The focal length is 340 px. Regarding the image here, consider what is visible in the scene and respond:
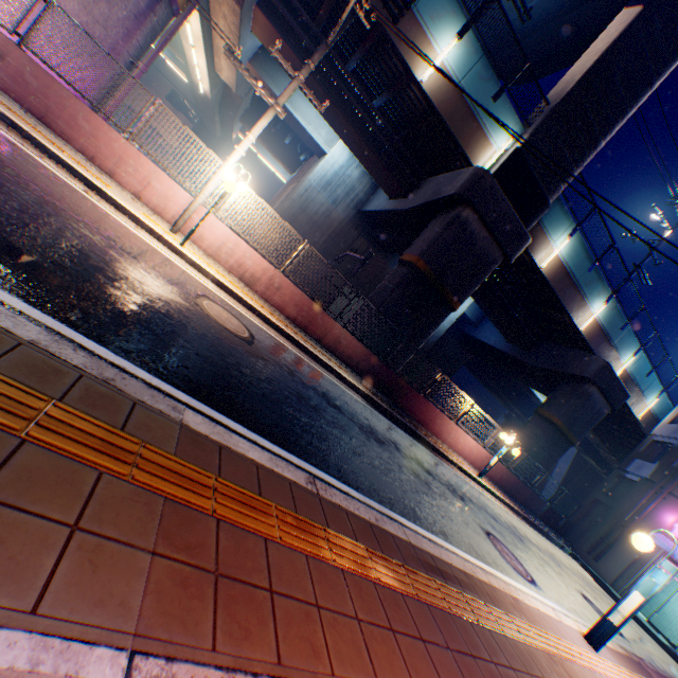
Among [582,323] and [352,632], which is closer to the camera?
[352,632]

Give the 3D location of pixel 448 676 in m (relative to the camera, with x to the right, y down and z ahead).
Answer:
(0.74, 2.28, 2.29)

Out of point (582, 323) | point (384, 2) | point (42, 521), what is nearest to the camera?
point (42, 521)

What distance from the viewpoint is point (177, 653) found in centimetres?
127

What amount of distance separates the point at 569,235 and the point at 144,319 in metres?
18.7

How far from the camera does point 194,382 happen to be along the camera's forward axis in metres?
3.55

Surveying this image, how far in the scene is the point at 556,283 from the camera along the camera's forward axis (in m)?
17.1

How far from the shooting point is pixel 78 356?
2225mm

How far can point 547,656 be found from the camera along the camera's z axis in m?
3.83

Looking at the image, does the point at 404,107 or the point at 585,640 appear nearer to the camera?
the point at 585,640

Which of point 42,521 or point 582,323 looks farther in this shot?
point 582,323

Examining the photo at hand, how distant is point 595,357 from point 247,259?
66.4 feet

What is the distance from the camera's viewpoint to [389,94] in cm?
1367

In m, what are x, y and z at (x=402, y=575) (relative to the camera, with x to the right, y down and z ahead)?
(0.55, 2.05, 2.94)

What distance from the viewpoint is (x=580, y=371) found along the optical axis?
19766mm

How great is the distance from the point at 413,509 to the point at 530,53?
3093 centimetres

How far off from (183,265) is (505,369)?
24.2 metres

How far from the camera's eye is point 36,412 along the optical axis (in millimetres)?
1658

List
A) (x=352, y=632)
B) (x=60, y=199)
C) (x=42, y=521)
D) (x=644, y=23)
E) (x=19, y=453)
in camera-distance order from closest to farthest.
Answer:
1. (x=42, y=521)
2. (x=19, y=453)
3. (x=352, y=632)
4. (x=60, y=199)
5. (x=644, y=23)

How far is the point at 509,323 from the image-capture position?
70.8 ft

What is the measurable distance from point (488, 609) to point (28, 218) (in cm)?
676

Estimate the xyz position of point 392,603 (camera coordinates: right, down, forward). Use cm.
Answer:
(40, 196, 251)

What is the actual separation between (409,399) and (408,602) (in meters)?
11.4
